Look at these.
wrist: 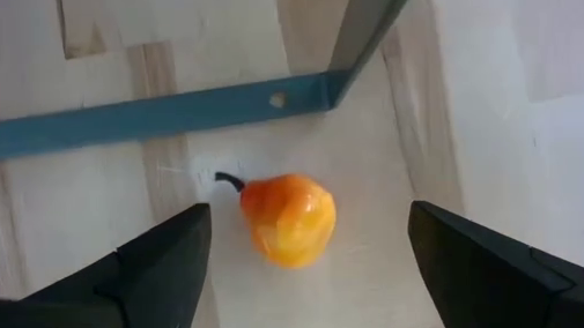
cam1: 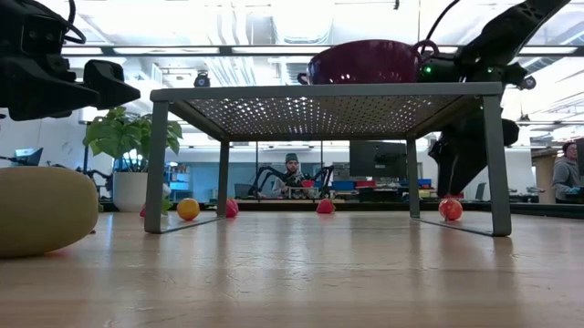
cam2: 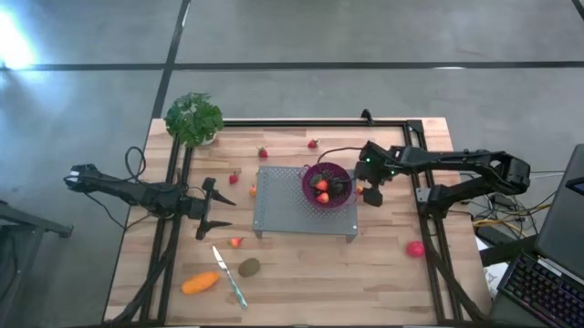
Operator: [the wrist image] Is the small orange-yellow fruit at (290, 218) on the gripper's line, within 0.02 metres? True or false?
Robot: true
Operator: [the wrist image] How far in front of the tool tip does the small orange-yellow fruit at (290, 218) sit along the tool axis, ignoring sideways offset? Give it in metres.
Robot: 0.008 metres
